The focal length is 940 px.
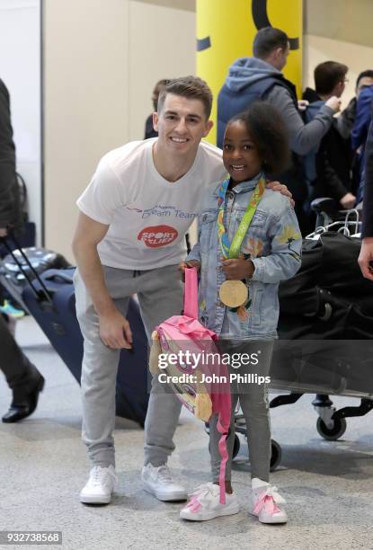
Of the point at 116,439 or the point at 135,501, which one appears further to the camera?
the point at 116,439

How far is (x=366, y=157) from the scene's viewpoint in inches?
105

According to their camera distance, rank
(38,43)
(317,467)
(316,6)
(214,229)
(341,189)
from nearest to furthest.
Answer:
(214,229)
(317,467)
(341,189)
(38,43)
(316,6)

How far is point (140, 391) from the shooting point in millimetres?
3900

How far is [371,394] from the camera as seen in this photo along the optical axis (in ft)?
10.6

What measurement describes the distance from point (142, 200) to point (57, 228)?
571 centimetres

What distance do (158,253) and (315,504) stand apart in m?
0.93

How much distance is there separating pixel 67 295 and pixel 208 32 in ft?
7.64

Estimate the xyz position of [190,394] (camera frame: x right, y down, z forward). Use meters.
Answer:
(0.01, 0.33, 2.63)

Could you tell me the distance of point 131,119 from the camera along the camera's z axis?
8852 mm

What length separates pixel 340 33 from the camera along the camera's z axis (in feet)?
33.4

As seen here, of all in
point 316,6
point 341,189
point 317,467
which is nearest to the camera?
point 317,467

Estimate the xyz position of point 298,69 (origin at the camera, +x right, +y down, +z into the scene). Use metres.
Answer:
(0.66, -1.21, 5.57)

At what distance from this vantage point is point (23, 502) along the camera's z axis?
115 inches

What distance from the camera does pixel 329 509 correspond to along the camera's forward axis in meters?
2.89

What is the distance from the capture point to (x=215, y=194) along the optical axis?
278 cm

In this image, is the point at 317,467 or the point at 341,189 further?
the point at 341,189

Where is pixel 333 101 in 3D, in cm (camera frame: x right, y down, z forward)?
(72, -85, 464)

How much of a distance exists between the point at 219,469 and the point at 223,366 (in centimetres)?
35

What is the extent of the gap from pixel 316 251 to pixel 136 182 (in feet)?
2.38

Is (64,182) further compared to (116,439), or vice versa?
(64,182)

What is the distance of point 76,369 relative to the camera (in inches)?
159

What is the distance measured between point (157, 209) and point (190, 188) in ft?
0.40
